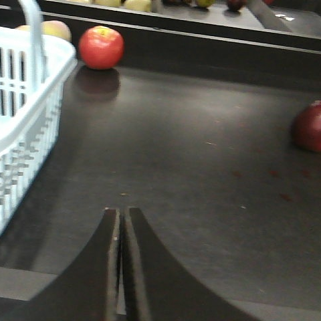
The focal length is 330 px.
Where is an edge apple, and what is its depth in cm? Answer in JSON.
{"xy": [315, 126], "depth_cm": 54.9}
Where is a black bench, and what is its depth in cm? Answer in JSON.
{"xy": [188, 173], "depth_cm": 50.3}
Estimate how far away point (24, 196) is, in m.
0.426
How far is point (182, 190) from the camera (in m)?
0.469
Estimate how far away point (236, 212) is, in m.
0.447
